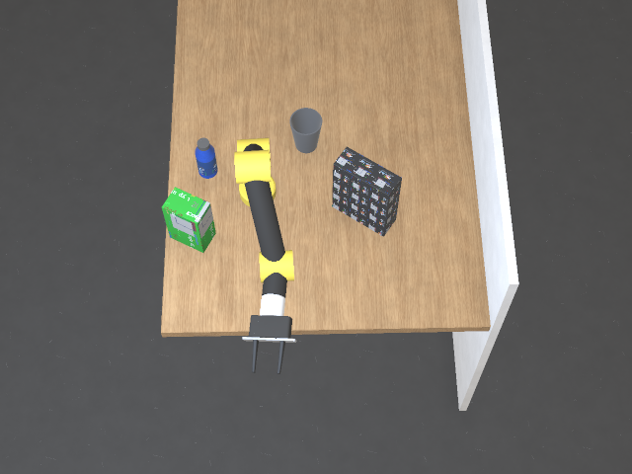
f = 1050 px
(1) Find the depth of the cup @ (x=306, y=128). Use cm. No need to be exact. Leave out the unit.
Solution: 266
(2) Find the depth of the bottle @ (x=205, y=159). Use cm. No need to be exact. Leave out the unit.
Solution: 254
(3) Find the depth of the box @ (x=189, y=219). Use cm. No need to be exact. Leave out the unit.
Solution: 240
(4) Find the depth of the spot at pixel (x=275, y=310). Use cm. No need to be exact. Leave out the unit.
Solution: 229
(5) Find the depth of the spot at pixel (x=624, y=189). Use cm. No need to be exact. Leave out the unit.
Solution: 332
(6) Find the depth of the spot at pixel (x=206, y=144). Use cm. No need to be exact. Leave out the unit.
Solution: 252
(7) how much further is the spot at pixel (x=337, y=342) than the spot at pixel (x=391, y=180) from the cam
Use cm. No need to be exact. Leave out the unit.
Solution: 70
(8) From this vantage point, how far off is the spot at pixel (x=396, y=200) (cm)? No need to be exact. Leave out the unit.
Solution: 246
